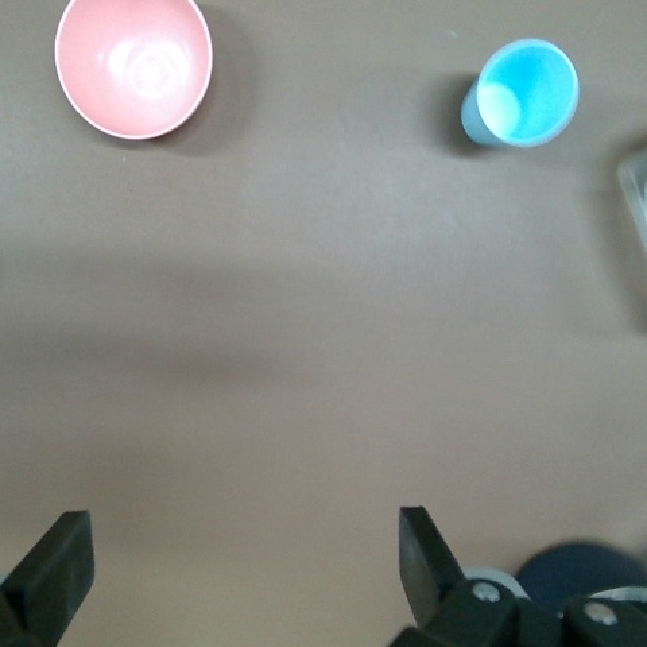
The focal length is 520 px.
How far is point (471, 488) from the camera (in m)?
0.56
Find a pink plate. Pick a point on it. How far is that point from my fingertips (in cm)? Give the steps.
Where the fingertips would meet: pixel (248, 515), depth ≈ 16.4 cm
Pink plate: pixel (134, 59), depth ≈ 47.8 cm
Ahead = object depth − fingertip depth = 47.8 − 16.4 = 31.4 cm
Right of the fingertips ≈ -12.6 cm
Down from the fingertips ≈ -30.5 cm
Straight-line distance = √(ahead² + right² + down²) = √(31.4² + (-12.6)² + (-30.5)²) = 45.6 cm
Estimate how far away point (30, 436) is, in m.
0.57
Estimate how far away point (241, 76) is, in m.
0.49
